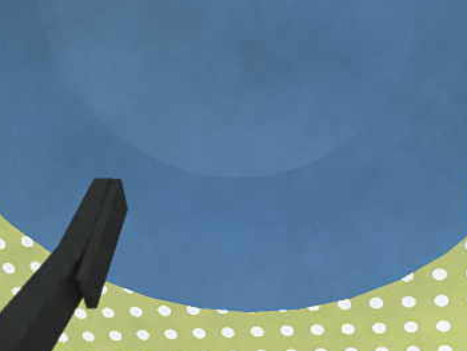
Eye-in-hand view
Q1. Quick one: lateral offset from the jaws to the plate @ (232, 14)? Tell me briefly.
A1. Around 2.3 cm to the left.

Q2. What forward distance along the approach axis separates the fingertips from the plate @ (232, 14)? Tell me briefly.
A2. Still 9.1 cm.

Q3. How far must you still advance to be level with point (272, 140)? Tell me briefly.
A3. 8.1 cm in the pointing direction.

Q4. From the jaws, how far left or right is point (272, 140)? Tell me briefly.
A4. About 0.9 cm to the left.

